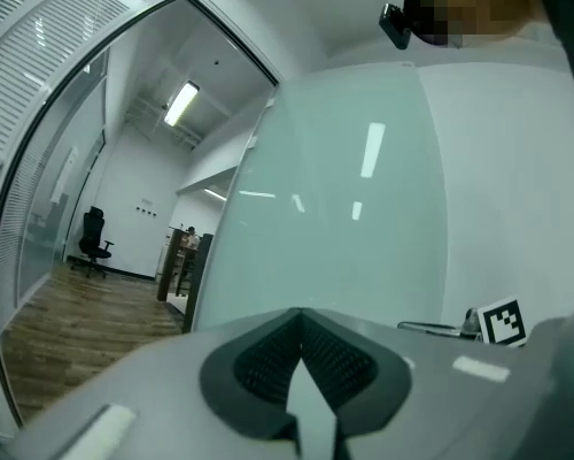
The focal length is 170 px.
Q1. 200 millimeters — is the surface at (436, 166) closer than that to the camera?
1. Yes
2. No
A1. 2

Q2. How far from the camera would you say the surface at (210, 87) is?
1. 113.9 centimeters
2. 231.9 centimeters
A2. 2

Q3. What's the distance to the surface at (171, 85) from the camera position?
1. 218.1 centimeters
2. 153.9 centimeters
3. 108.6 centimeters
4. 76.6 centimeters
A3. 1

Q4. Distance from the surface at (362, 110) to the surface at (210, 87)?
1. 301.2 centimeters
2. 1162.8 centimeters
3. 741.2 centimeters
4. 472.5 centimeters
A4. 1

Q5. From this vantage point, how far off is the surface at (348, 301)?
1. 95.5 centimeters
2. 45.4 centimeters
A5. 2

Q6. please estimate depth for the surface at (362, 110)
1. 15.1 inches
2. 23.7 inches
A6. 2

